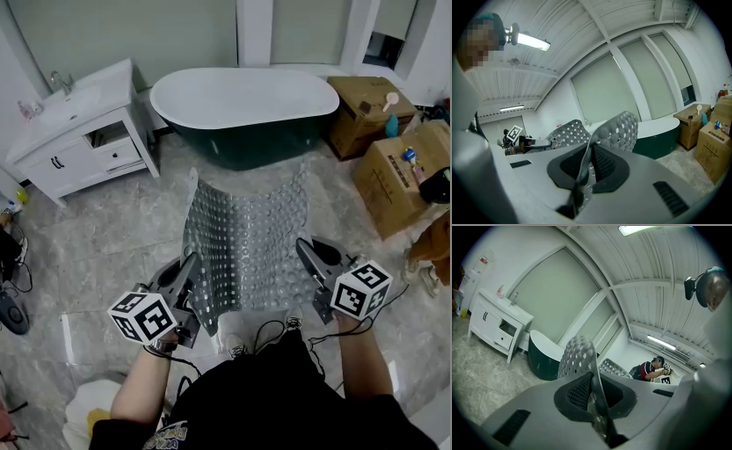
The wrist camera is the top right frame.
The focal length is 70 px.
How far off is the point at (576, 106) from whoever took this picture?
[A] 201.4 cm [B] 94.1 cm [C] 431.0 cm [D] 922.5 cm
A
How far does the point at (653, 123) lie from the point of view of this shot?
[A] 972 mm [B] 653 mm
A
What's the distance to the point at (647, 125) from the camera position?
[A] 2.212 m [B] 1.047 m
B
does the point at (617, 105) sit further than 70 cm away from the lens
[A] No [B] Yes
B
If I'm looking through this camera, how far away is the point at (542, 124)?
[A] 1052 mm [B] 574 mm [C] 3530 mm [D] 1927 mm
C
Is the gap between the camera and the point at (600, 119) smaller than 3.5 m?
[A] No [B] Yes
B
